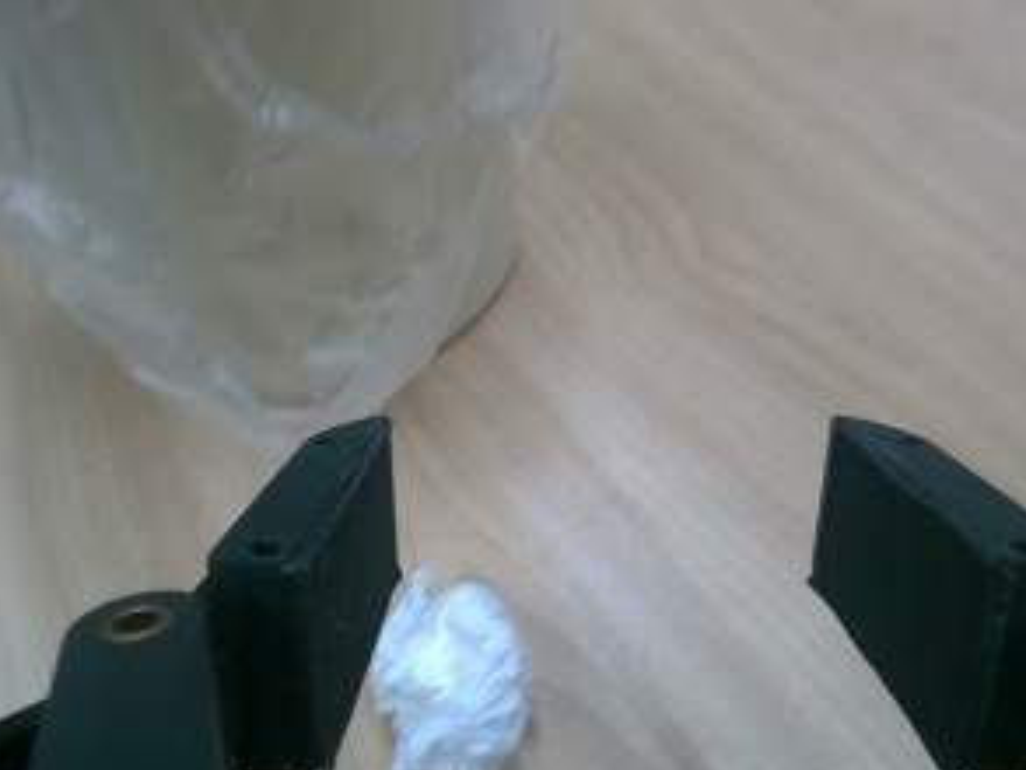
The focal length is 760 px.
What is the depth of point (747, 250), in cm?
24.3
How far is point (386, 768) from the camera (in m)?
0.155
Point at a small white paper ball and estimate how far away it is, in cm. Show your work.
Location: (453, 680)
Opposite edges: (376, 707), (529, 672)
Size in pixels = √((529 - 376)² + (707 - 672)²) = 157 px
Actual size ≈ 3.2 cm
Distance = focal length · actual size / size in pixels = 760 · 3.2 / 157 = 15.5 cm
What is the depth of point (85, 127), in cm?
13.5
